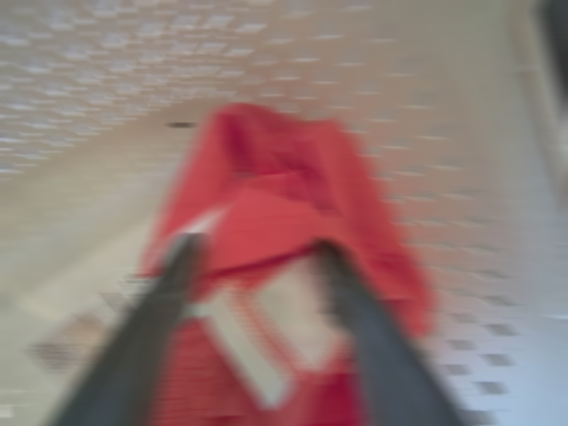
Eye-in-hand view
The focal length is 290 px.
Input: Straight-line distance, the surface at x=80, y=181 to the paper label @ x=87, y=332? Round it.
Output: ~8 centimetres
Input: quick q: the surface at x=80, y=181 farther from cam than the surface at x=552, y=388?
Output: yes
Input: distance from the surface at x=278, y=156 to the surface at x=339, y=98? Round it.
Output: ~3 centimetres
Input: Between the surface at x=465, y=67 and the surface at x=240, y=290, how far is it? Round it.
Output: ~10 centimetres
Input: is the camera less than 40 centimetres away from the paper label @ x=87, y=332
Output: yes
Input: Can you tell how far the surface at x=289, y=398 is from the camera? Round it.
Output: ~10 centimetres
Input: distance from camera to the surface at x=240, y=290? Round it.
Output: ~10 centimetres
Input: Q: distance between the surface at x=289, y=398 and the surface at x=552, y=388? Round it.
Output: ~9 centimetres
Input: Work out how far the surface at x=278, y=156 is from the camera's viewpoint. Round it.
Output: ~11 centimetres
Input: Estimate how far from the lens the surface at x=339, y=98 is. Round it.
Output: ~11 centimetres
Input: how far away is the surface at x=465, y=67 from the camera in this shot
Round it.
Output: ~8 centimetres
